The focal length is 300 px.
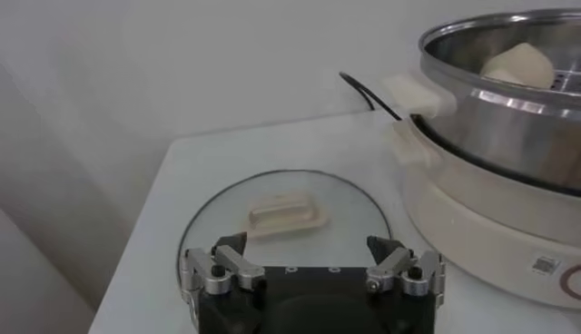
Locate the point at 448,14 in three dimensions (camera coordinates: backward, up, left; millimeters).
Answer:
(-555, 289, -293)

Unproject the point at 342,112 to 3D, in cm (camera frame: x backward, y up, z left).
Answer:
(-64.3, 12.1, -10.9)

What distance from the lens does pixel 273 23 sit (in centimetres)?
52.9

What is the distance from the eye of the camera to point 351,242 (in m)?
0.373

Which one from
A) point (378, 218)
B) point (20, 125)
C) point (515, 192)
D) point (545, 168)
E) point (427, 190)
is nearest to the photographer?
point (545, 168)

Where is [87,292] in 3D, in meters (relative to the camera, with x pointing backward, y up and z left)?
(-0.870, -0.366, 0.602)

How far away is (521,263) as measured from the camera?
27.2 cm

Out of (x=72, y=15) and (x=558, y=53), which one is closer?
(x=558, y=53)

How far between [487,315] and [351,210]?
0.616ft

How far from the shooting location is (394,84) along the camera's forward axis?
29.7 cm

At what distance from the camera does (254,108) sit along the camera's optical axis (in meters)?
0.616

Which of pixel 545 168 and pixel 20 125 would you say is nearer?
pixel 545 168

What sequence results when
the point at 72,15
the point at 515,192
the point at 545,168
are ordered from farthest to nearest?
1. the point at 72,15
2. the point at 515,192
3. the point at 545,168

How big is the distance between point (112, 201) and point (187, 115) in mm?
296

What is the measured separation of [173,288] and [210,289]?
24.3cm

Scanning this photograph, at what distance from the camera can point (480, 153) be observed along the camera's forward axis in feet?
0.833

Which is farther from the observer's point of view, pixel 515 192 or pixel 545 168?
pixel 515 192

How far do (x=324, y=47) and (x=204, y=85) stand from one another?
9.50 inches

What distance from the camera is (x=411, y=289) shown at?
0.148 metres

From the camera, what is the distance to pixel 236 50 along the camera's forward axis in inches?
21.59

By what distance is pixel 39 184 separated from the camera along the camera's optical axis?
65.0 cm

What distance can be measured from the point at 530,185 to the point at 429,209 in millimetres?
114

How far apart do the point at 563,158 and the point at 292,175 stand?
13.30 inches
